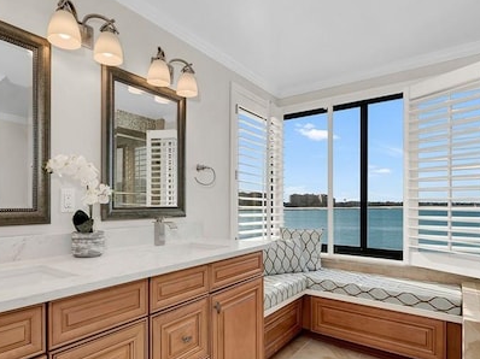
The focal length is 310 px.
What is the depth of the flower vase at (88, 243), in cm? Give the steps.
Edges: (71, 243), (105, 243)
True size ≈ 16.5 cm
Apparent size = 105 − 71 = 34 px
Distance = focal length × true size / apparent size = 310 × 16.5 / 34 = 150.4 cm
